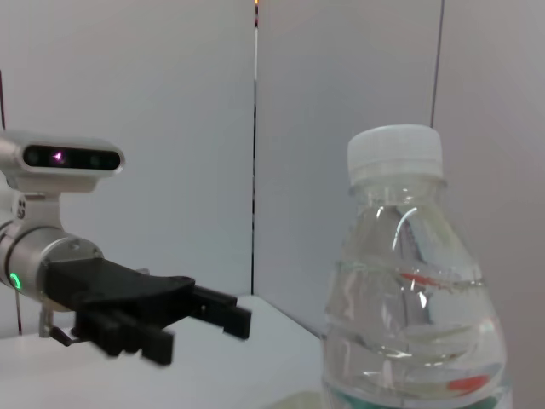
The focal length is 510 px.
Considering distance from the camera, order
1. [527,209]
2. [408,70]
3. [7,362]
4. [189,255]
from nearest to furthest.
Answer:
[527,209] → [408,70] → [7,362] → [189,255]

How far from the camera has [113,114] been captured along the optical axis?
2.730ft

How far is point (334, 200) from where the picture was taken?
781mm

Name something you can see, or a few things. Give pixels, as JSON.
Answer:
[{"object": "bottle", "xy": [409, 290]}]

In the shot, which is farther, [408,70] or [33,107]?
[33,107]

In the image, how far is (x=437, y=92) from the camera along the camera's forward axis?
23.73 inches

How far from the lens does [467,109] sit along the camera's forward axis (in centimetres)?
56.9

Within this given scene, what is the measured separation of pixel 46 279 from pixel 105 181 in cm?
47.6

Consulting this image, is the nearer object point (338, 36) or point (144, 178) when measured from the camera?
point (338, 36)

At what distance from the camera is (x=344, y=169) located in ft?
2.477

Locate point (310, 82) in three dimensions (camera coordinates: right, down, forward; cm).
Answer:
(5.0, -19.3, 80.8)

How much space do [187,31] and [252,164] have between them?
25.9cm

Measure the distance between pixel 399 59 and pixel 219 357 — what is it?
0.484 metres

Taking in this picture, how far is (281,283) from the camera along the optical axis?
0.931 m

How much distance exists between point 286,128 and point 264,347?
360 mm

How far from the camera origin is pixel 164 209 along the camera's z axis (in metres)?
0.905

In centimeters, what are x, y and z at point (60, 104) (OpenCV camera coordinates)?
(-33.0, -15.4, 79.1)

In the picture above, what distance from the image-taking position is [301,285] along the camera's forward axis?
875 mm
